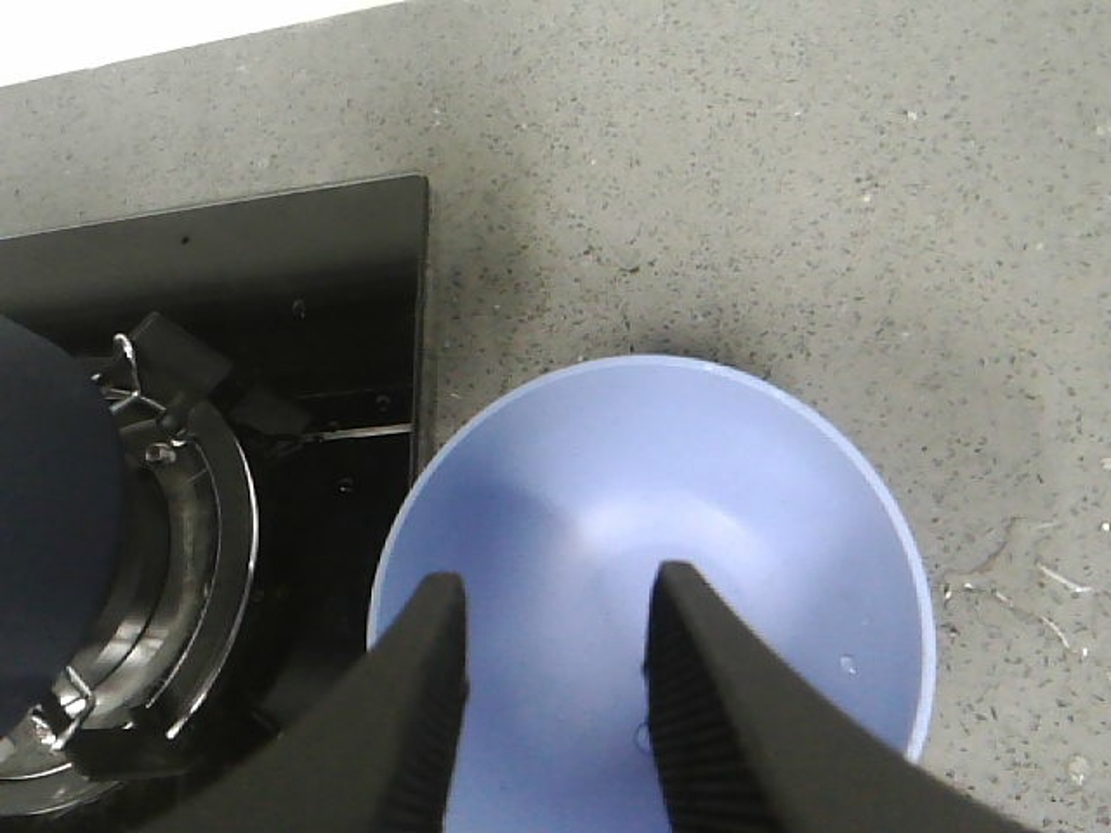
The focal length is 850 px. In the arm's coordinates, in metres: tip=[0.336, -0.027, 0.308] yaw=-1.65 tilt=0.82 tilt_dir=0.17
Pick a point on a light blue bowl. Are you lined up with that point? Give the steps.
Light blue bowl: pixel (615, 467)
Going straight down, the gripper lands at: (709, 715)
Error right in the picture ≈ -0.020 m
Error up in the picture ≈ 0.078 m
Picture right, in the arm's axes = (cos(yaw), sin(yaw)) = (cos(-1.65), sin(-1.65)) = (-0.079, -0.997)
Picture up, in the arm's axes = (-sin(yaw), cos(yaw)) = (0.997, -0.079)
Move = error right · picture right + error up · picture up = -0.020 · (-0.079, -0.997) + 0.078 · (0.997, -0.079) = (0.079, 0.014) m
New position = tip + move = (0.336, -0.027) + (0.079, 0.014) = (0.415, -0.013) m
Length of the move = √(0.079² + 0.014²) = 0.080 m
Lined up (within 0.02 m)? 0.080 ≥ 0.02, so no
